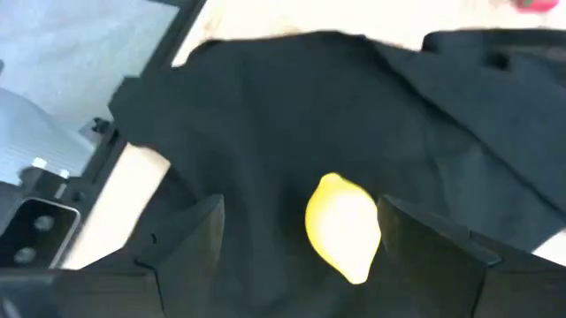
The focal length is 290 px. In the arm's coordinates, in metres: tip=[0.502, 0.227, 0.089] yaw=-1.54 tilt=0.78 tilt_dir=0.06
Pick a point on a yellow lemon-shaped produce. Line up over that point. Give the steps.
Yellow lemon-shaped produce: pixel (343, 224)
Spot straight below the gripper: (301, 238)
Gap right in the image ≈ 0.022 m
Gap up in the image ≈ 0.003 m
Image right, in the arm's axes = (cos(yaw), sin(yaw)) = (cos(-1.54), sin(-1.54)) = (0.031, -1.000)
Image up, in the arm's axes = (-sin(yaw), cos(yaw)) = (1.000, 0.031)
Move = gap right · image right + gap up · image up = 0.022 · (0.031, -1.000) + 0.003 · (1.000, 0.031) = (0.004, -0.022) m
Target = tip + move = (0.502, 0.227) + (0.004, -0.022) = (0.506, 0.205) m
Length of the move = √(0.004² + (-0.022)²) = 0.022 m
Lined up before moving (within 0.02 m)? 0.022 ≥ 0.02, so no
